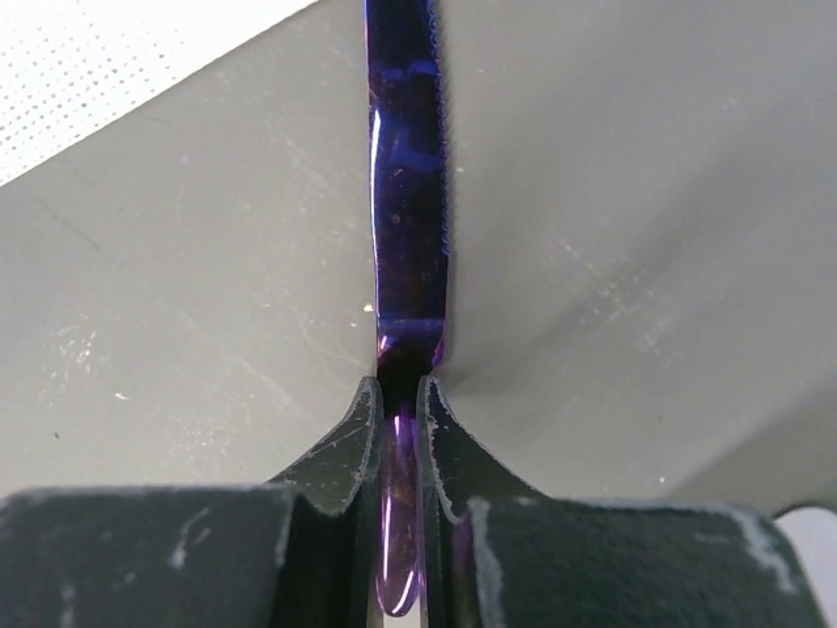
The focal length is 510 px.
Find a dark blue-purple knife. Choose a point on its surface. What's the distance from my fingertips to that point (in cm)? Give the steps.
Where the fingertips would meet: pixel (405, 388), depth ≈ 14.9 cm
Dark blue-purple knife: pixel (406, 81), depth ≈ 11.8 cm
Forward = object depth − fingertip depth = 11.8 − 14.9 = -3.1 cm
Right of the fingertips ≈ 0.1 cm
Down from the fingertips ≈ -7.5 cm
Straight-line distance = √(forward² + right² + down²) = √((-3.1)² + 0.1² + (-7.5)²) = 8.1 cm
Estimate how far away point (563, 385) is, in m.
0.144
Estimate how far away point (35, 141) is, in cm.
13.8
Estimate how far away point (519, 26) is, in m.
0.113
